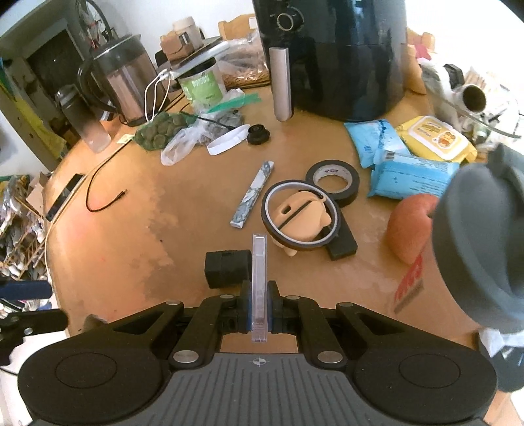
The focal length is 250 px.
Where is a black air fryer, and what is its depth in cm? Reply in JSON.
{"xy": [331, 56], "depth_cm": 29.6}
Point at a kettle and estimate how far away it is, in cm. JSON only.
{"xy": [123, 88], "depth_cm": 51.3}
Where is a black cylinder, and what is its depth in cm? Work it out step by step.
Position in the image: (228, 269)
Edge pixels: (227, 250), (229, 286)
Size in pixels = sqrt((229 - 227)**2 + (286 - 250)**2) = 36 px
True size ~ 3.8 cm
Depth = focal length * true size / size in pixels = 250 * 3.8 / 36 = 26.4 cm
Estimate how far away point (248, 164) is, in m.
0.384
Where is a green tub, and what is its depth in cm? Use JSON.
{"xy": [203, 87], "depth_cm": 46.9}
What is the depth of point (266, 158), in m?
0.381
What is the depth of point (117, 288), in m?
0.315
